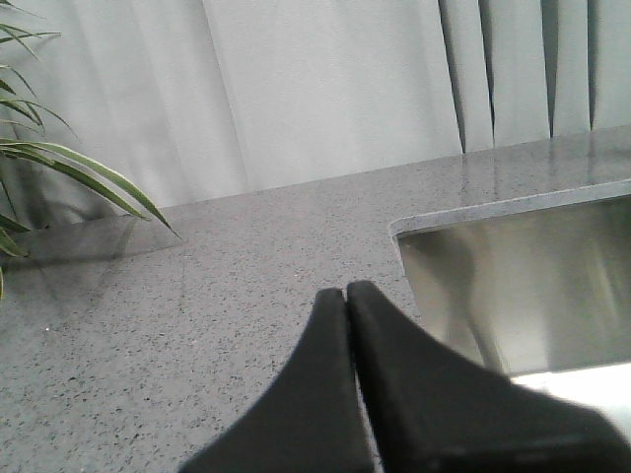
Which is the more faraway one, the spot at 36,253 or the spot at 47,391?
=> the spot at 36,253
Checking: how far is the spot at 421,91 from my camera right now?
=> 0.562 m
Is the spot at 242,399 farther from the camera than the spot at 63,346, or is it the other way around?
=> the spot at 63,346
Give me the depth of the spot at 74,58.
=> 0.549 m
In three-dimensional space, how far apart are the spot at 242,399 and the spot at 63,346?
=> 0.164 m
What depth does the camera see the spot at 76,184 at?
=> 0.603 m
